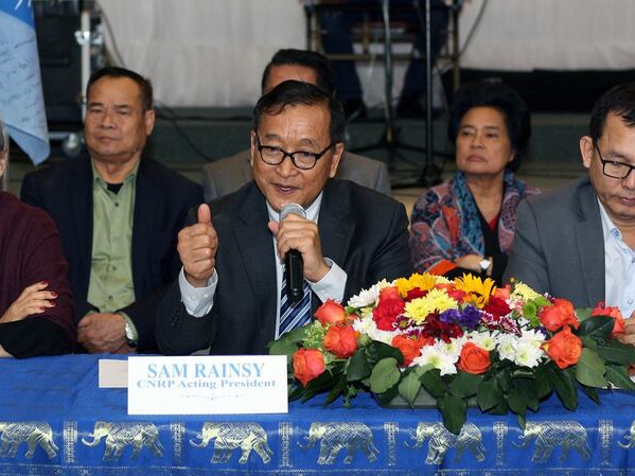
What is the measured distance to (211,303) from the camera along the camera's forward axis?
4.99 meters

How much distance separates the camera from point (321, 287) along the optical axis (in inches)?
196

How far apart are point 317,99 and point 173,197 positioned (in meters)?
2.12

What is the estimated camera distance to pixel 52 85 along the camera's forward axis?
44.5ft

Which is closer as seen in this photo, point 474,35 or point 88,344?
point 88,344

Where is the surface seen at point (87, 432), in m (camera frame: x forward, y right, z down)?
(3.70, -0.39, 0.33)

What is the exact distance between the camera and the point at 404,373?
3.77 m

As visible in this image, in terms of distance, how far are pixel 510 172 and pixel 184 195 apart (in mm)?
1425

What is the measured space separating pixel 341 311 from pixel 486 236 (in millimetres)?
3794

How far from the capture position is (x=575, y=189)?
5467 millimetres

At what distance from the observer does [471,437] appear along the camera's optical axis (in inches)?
145

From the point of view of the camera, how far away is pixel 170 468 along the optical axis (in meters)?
3.71

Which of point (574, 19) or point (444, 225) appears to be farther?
point (574, 19)

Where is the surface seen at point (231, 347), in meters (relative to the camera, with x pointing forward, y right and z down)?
(5.17, -0.21, 0.26)

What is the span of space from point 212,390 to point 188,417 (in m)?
0.06

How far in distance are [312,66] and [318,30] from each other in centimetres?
697

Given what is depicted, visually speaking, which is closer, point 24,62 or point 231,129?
point 24,62

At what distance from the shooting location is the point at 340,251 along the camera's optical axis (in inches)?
208

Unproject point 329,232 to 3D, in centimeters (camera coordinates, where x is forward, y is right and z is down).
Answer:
(533, 3, -1)

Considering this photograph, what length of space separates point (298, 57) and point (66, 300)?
2.95 meters

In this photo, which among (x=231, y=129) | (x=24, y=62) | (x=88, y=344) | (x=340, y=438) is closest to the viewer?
(x=340, y=438)

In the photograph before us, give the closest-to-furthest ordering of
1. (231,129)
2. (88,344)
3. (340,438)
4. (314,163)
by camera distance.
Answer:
1. (340,438)
2. (314,163)
3. (88,344)
4. (231,129)

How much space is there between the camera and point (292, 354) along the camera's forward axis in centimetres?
408
